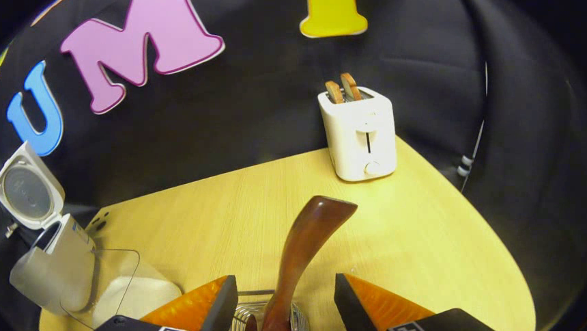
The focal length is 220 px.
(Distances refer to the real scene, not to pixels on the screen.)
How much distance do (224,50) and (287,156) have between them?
346mm

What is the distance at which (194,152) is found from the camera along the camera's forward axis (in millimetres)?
530

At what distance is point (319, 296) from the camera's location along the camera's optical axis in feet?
0.716

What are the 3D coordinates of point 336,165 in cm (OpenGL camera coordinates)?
(8.3, 0.0, -41.9)

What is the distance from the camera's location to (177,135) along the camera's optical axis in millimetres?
482

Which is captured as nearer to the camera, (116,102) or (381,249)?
(381,249)

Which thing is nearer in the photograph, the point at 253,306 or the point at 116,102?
the point at 253,306

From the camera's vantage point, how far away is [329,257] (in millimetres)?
272

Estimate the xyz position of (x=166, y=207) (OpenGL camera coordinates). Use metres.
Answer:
(-0.346, -0.123, -0.513)

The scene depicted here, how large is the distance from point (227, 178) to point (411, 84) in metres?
0.549

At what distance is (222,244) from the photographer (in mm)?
346

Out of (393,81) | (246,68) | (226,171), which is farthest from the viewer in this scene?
(226,171)

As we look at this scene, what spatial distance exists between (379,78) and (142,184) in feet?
2.459

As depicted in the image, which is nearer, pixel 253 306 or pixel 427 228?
pixel 253 306

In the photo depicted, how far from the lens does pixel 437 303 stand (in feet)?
0.519

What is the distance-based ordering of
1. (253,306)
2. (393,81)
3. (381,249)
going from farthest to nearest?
(393,81) → (381,249) → (253,306)

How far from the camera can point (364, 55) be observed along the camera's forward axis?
1.391ft

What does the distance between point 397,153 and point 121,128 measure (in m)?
0.665

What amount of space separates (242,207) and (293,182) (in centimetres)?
12.6

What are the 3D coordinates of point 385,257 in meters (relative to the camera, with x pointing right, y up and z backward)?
(0.124, -0.132, -0.246)

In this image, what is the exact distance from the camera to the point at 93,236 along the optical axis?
18.81 inches

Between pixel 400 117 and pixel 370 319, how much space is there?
54.0 cm

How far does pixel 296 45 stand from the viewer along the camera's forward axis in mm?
392
